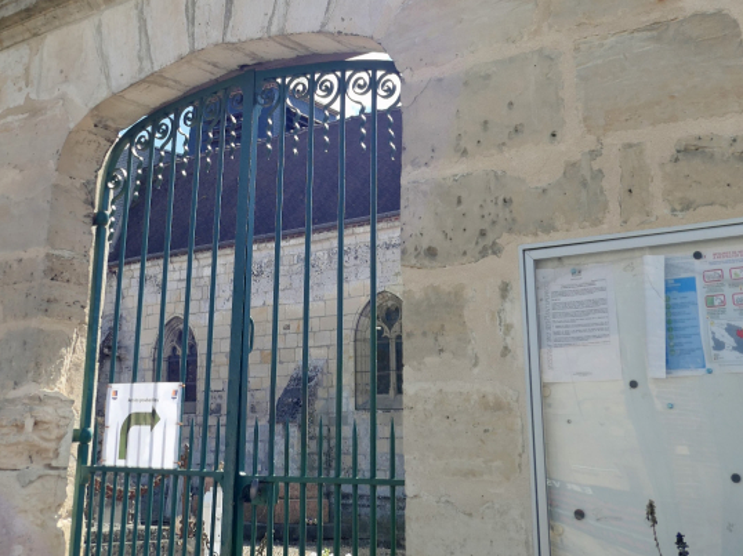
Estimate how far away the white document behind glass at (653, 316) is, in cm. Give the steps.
Opposite edges: (653, 255), (657, 378)
True size ~ 30.1 cm
Size in the image = sqrt((657 - 653)**2 + (378 - 255)**2) = 123 px
Focal length ~ 940 px
Depth = focal length * true size / size in the image = 940 * 30.1 / 123 = 230.0 cm
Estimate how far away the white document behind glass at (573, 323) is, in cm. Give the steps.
Opposite edges: (579, 266), (578, 380)
True size ~ 29.3 cm
Size in the image = sqrt((579 - 578)**2 + (380 - 266)**2) = 114 px
Depth = focal length * true size / size in the image = 940 * 29.3 / 114 = 241.6 cm
